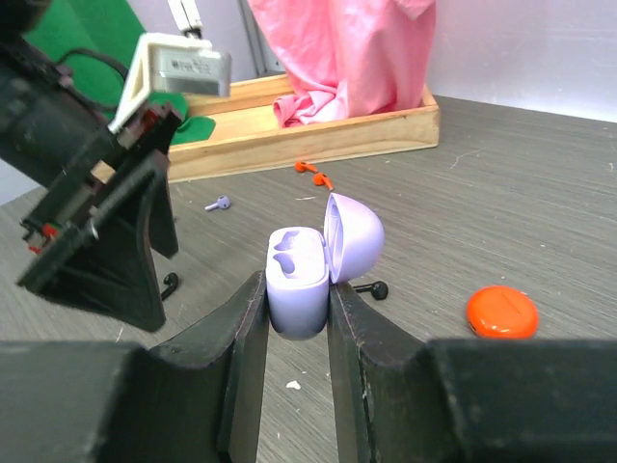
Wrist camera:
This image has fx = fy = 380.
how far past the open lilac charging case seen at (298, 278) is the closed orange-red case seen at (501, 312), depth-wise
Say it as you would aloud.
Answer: Six inches.
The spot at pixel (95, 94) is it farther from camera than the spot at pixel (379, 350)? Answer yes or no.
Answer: Yes.
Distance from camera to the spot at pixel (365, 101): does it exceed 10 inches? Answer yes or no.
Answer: Yes.
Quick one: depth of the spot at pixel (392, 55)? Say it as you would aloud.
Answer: Seventeen inches.
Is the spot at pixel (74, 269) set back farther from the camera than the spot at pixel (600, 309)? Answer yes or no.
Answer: No.
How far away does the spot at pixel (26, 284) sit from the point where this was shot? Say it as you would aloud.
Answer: Eight inches.
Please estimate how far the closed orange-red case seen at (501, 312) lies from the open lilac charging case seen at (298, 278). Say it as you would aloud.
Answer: Nine inches.
